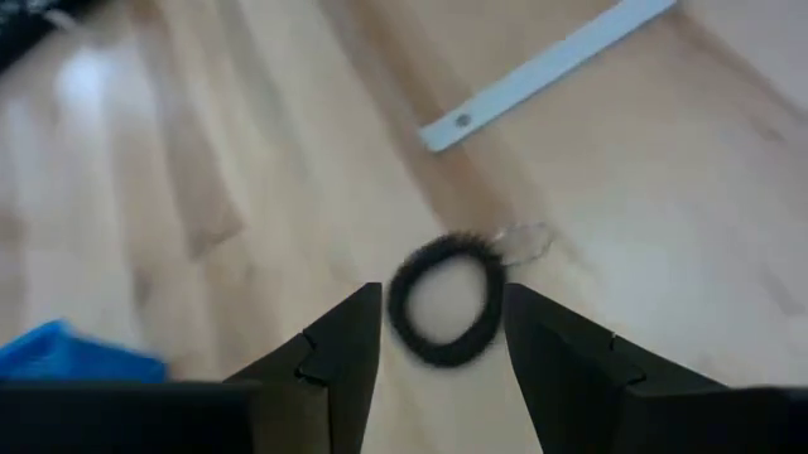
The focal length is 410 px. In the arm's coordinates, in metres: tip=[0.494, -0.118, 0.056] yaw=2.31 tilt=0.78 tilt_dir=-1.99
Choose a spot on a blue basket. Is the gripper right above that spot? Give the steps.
Blue basket: pixel (48, 355)
Spot straight below the gripper: (489, 324)
Gap right in the image ≈ -0.187 m
Gap up in the image ≈ -0.012 m
Image right, in the arm's axes = (cos(yaw), sin(yaw)) = (cos(2.31), sin(2.31)) = (-0.674, 0.739)
Image up, in the arm's axes = (-sin(yaw), cos(yaw)) = (-0.739, -0.674)
Move = gap right × image right + gap up × image up = -0.187 × (-0.674, 0.739) + (-0.012) × (-0.739, -0.674) = (0.135, -0.130) m
Goal = tip + move = (0.494, -0.118) + (0.135, -0.130) = (0.629, -0.248) m
Distance to move = √(0.135² + (-0.130)²) = 0.187 m
Lined up (within 0.02 m)? 0.187 ≥ 0.02, so no
